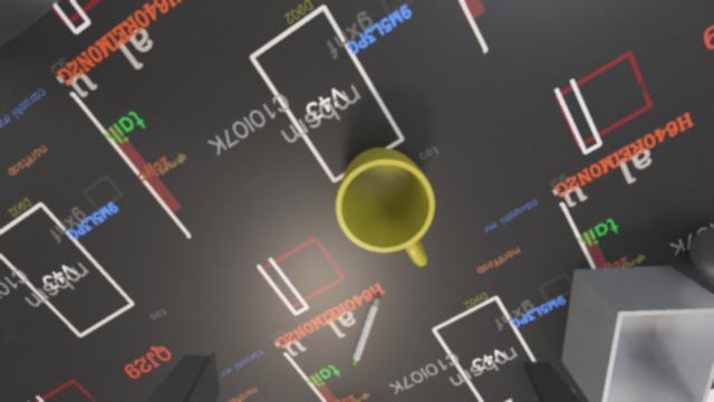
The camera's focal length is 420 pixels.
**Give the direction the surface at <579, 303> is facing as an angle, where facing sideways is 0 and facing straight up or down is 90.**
approx. 0°

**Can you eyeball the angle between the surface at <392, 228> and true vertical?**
approx. 4°

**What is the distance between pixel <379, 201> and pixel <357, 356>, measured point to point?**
approx. 16.5 centimetres

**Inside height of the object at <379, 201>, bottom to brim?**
approx. 6.6 centimetres

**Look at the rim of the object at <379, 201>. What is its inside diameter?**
approx. 6.5 centimetres

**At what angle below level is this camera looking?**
approx. 71°

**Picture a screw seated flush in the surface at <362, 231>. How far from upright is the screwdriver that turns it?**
approx. 88°

